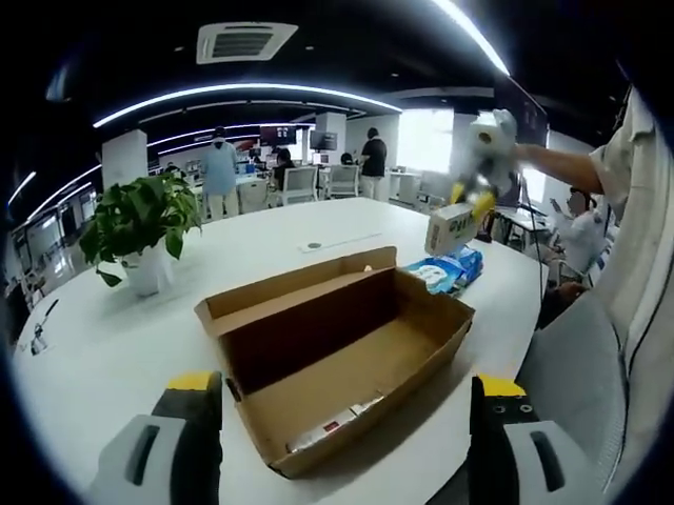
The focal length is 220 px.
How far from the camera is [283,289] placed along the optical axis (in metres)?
0.409

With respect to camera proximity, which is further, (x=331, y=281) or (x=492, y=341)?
(x=331, y=281)

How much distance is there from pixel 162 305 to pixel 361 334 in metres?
0.442

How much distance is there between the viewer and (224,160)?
80.52 inches

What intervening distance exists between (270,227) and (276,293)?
49.3 cm

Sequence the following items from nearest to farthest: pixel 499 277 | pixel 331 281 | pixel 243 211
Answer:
pixel 331 281 < pixel 499 277 < pixel 243 211

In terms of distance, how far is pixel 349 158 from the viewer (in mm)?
3060

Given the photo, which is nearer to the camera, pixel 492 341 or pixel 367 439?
pixel 367 439

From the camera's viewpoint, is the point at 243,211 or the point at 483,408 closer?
the point at 483,408

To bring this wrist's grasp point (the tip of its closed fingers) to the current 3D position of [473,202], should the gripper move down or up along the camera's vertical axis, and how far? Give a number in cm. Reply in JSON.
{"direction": "up", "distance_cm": 15.9}

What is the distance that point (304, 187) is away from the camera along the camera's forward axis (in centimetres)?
262.5

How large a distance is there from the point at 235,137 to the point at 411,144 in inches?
189.77

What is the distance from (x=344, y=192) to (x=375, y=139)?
1058 millimetres

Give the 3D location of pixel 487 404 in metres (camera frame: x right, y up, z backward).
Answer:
(0.059, -0.054, -0.068)

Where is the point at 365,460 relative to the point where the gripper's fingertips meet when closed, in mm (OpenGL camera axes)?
(22, -145, -50)

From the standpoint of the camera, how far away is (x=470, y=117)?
3254 millimetres

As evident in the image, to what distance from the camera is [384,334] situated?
13.61 inches

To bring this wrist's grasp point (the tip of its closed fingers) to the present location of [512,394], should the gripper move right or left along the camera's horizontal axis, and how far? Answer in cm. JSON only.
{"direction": "right", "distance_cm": 7.8}

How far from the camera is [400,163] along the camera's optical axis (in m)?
4.882

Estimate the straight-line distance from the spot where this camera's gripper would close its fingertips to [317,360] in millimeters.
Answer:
189

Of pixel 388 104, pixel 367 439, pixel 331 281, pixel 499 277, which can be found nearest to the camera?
pixel 367 439

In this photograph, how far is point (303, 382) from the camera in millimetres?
262

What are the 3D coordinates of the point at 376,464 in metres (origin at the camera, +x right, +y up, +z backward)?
(0.031, -0.199, -0.169)

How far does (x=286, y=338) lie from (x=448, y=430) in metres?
0.234

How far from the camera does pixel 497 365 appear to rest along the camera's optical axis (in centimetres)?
27.5

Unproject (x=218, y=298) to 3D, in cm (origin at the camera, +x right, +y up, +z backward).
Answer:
(-22.3, -4.0, -33.7)

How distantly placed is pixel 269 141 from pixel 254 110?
3151mm
